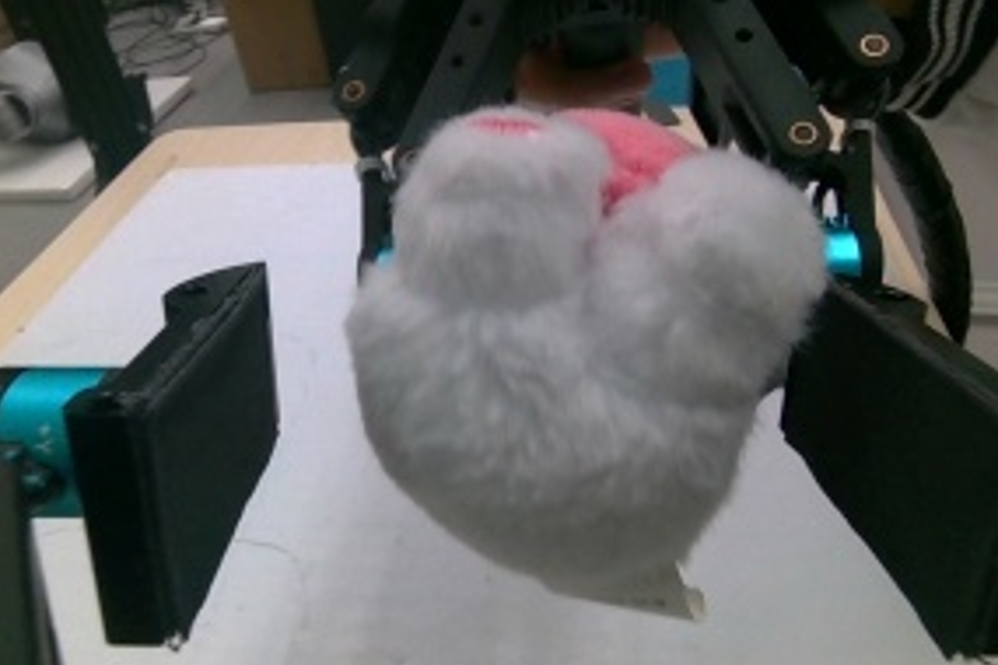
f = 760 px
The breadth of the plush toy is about 4 centimetres.
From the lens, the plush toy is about 7 centimetres away.
